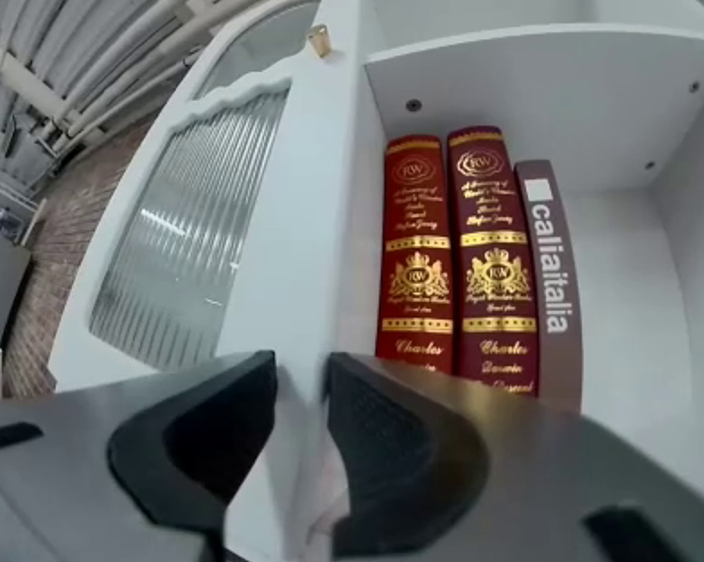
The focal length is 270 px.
direct distance the point at 74,26–the small knob at 322,42 ... 95.3 inches
dist the point at 237,49 to the point at 198,216 ... 13.4 inches
straight-line distance the point at 132,153 to the point at 345,297 ... 63.7 inches
